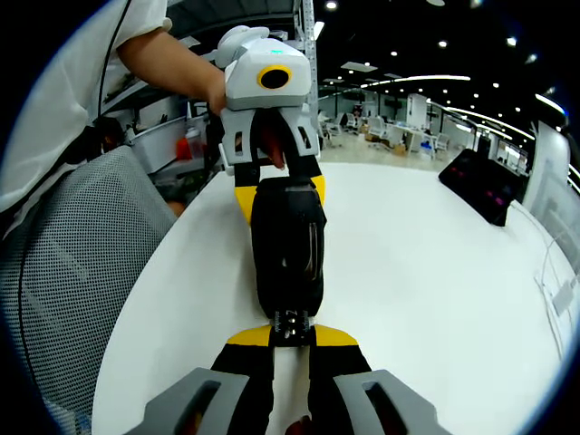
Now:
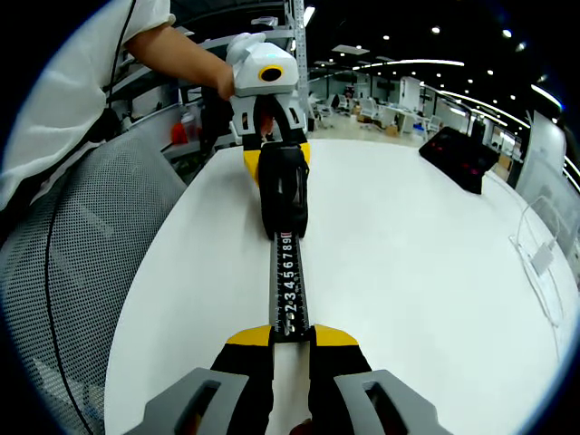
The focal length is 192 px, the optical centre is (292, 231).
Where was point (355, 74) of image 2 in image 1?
[363, 92]
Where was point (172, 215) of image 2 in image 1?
[154, 256]
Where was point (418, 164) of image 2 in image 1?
[438, 191]
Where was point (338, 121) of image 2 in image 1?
[346, 140]
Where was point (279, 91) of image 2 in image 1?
[285, 103]
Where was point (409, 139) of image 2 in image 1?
[416, 158]
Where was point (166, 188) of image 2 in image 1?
[154, 217]
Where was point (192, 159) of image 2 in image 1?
[198, 176]
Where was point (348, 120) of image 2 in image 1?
[356, 139]
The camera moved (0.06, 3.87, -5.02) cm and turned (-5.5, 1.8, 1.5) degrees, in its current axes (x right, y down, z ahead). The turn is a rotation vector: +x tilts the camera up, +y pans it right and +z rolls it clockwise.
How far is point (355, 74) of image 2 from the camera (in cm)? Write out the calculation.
Same point in image 1: (363, 92)
Lens distortion: too large to triangulate
Depth ≈ 387.0 cm
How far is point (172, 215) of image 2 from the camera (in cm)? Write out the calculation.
Same point in image 1: (154, 256)
Lens distortion: too large to triangulate
Depth ≈ 22.7 cm
